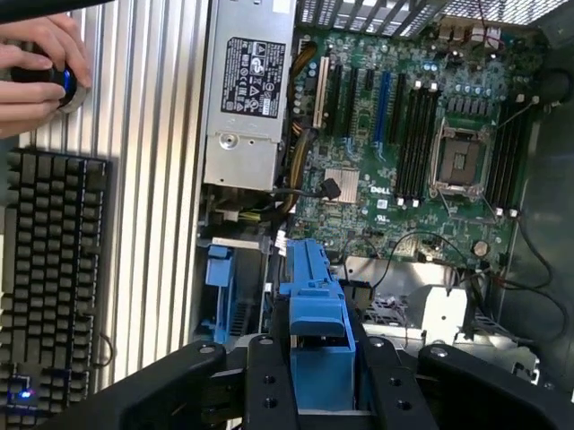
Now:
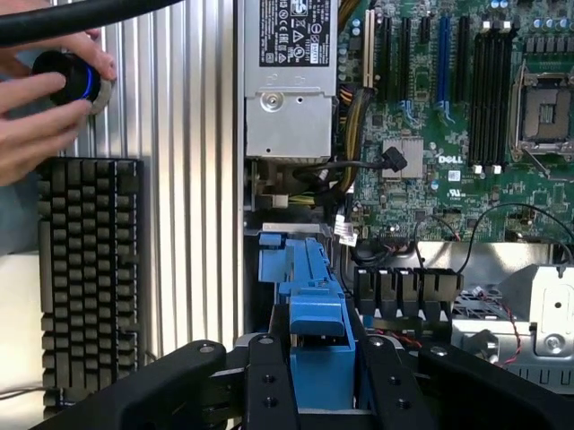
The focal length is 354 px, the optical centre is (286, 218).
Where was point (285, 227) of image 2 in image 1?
[230, 242]
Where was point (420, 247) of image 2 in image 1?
[348, 261]
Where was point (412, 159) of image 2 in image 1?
[348, 186]
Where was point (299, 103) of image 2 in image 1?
[250, 145]
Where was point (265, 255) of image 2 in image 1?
[213, 264]
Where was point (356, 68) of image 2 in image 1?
[309, 103]
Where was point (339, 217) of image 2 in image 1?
[280, 232]
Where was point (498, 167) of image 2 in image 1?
[416, 202]
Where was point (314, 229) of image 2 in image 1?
[254, 246]
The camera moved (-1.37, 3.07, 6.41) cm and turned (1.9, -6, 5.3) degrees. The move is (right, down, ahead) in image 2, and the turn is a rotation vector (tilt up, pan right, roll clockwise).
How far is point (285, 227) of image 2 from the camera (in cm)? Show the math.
Match in image 1: (230, 242)
Lens distortion: small
Without the rotation = (230, 242) rotated by (-1.9, 6, -5.3) degrees = (270, 257)
Parallax in y = 257 − 227 = 30 px
Pixels from centre = 257 − 218 = 39 px
Depth = (focal length × move down − pixels from centre × move ahead) ÷ parallax = (354 × 3.07 − 39 × 6.41) ÷ 30 = (1086.78 − 249.99) ÷ 30 = 836.79 ÷ 30 = 27.9 cm
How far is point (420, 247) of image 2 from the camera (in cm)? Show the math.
Match in image 1: (348, 261)
Lens distortion: small
Without the rotation = (348, 261) rotated by (-1.9, 6, -5.3) degrees = (392, 266)
Parallax in x = 392 − 420 = -28 px
Pixels from centre = 392 − 286 = 106 px
Depth = (focal length × move right − pixels from centre × move ahead) ÷ parallax = (354 × (-1.37) − 106 × 6.41) ÷ (-28) = (-484.98 − 679.46) ÷ (-28) = -1164.44 ÷ (-28) = 41.6 cm
